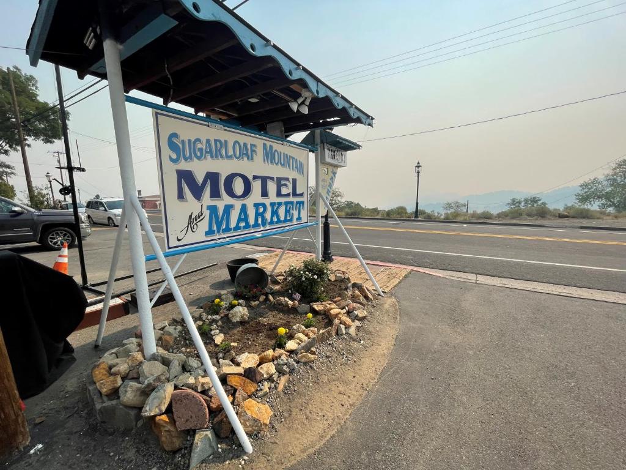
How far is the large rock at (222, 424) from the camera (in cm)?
175.9
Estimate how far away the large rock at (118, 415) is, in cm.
183.5
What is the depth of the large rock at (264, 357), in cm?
238.7
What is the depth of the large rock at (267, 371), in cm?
222.9
